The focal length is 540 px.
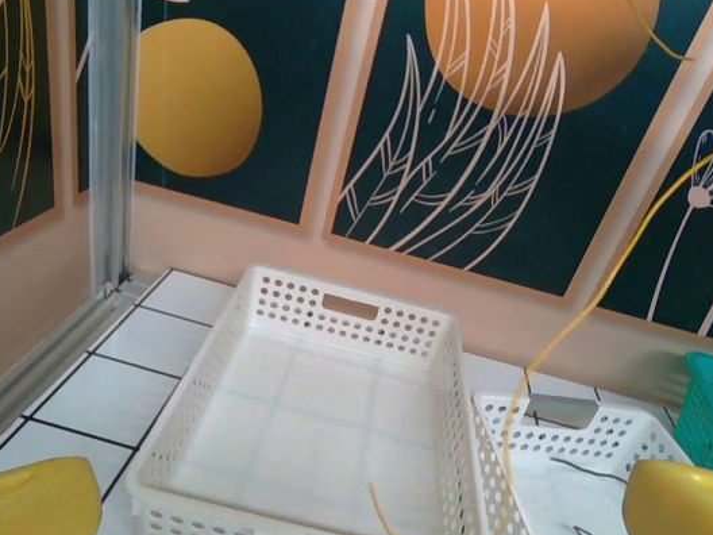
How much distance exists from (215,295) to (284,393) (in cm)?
19.9

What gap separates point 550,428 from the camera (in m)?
0.543

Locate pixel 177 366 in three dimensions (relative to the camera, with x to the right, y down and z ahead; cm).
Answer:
(-19.1, 10.6, 56.4)

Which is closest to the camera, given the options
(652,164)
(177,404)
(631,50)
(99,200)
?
(177,404)

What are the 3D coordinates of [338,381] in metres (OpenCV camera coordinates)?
(-0.021, 0.130, 0.602)

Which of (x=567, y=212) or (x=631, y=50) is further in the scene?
(x=567, y=212)

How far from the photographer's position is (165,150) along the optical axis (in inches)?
25.89

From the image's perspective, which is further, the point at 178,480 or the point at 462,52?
the point at 462,52

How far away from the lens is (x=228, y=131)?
63.9 centimetres

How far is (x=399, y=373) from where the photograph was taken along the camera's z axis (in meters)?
0.640

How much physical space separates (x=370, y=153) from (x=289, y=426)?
32.0cm

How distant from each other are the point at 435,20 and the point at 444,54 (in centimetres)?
3.4

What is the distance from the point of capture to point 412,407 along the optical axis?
0.591 m

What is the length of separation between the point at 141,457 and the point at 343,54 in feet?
1.464

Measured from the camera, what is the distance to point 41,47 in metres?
0.502

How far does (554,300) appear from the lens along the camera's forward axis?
0.684 m

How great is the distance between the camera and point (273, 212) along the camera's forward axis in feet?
2.222

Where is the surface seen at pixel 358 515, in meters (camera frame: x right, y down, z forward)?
(0.002, 0.215, 0.452)

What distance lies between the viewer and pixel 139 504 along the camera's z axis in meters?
0.345

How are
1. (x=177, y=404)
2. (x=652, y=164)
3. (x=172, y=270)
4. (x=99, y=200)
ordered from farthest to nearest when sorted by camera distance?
(x=172, y=270)
(x=99, y=200)
(x=652, y=164)
(x=177, y=404)

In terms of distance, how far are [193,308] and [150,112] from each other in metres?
0.240

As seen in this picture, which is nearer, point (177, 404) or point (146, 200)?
point (177, 404)

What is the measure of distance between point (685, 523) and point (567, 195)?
1.946ft
